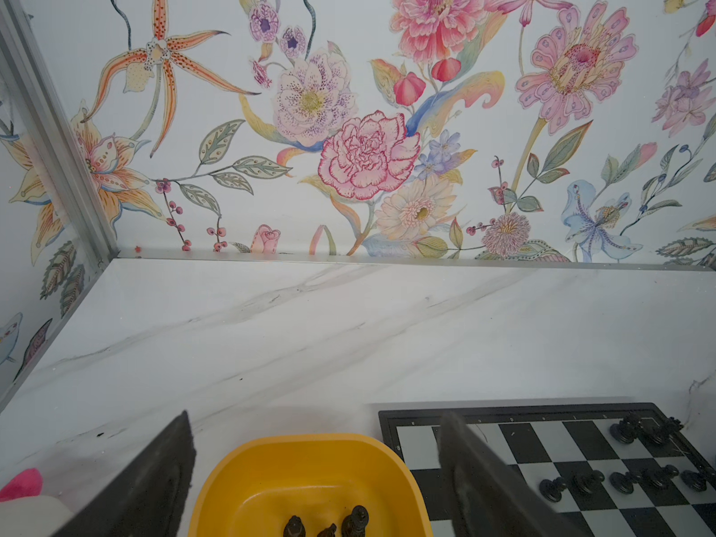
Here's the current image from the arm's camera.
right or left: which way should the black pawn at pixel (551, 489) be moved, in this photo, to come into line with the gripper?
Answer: left
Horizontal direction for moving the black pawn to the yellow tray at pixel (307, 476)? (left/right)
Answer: left
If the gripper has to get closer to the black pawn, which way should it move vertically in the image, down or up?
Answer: down
